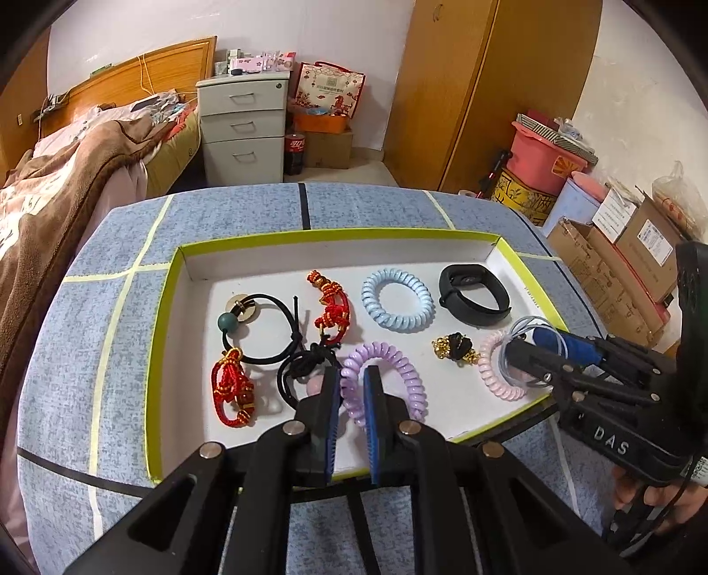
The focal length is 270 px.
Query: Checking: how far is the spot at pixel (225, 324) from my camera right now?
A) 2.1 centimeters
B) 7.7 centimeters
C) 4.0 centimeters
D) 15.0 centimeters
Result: D) 15.0 centimeters
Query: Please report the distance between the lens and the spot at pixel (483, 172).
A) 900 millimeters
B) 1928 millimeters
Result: A) 900 millimeters
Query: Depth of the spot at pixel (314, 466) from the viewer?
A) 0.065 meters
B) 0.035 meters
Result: A) 0.065 meters
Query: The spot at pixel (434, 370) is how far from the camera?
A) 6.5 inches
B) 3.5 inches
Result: A) 6.5 inches
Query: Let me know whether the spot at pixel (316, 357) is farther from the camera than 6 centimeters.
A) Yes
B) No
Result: A) Yes
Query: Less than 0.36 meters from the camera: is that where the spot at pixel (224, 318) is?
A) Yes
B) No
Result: A) Yes
